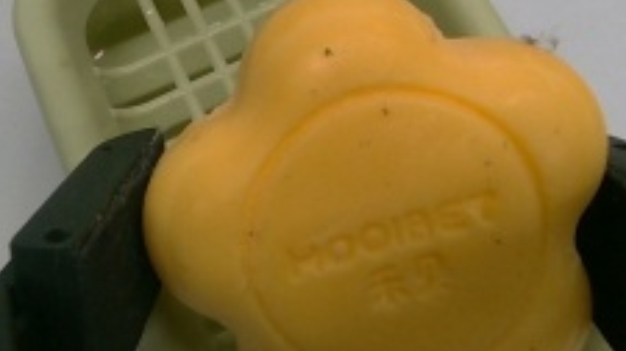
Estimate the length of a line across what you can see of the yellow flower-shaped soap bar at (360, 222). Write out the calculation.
Real span ≈ 5.8 cm
Edges: (169, 149), (588, 309)
Span in pixels = √((588 - 169)² + (309 - 149)²) = 449 px
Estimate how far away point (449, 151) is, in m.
0.069
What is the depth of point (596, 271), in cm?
8.4
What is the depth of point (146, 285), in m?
0.083
